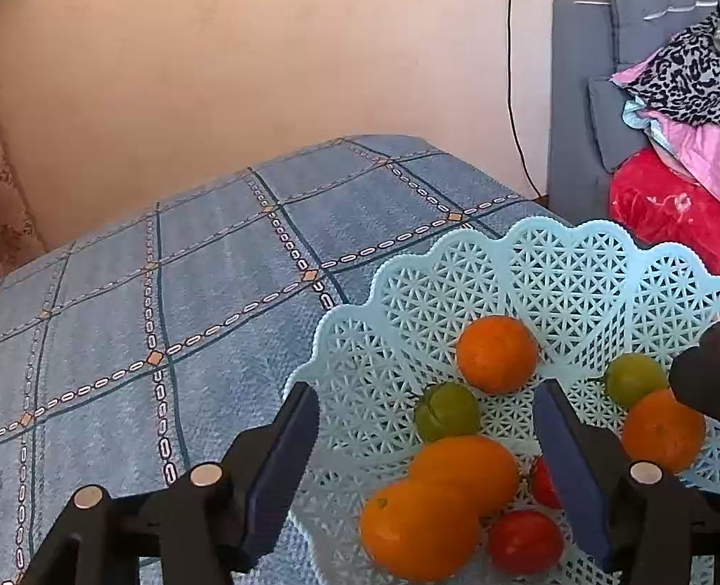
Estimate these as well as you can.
Is the spot at (x=617, y=401) more than 100 mm from where the picture was taken?
Yep.
From the camera, how far is the blue checked tablecloth near (x=114, y=341)?
295 mm.
In this picture, how far from the camera is the light blue lattice basket near (x=579, y=271)?
214 mm.
Please report how much more distance separates the camera from the spot at (x=79, y=389) than from the large orange near (x=420, y=531).
143 mm.
Can you measure the blue checked tablecloth near (x=114, y=341) to the light blue lattice basket near (x=579, y=271)?
324 mm.
what is distance of the spot at (x=386, y=338) to the camera
205 mm.
The spot at (x=154, y=244) is how far from the camera?
405 mm.
Could you estimate how far the spot at (x=124, y=200) is from the camera?
1028 mm.
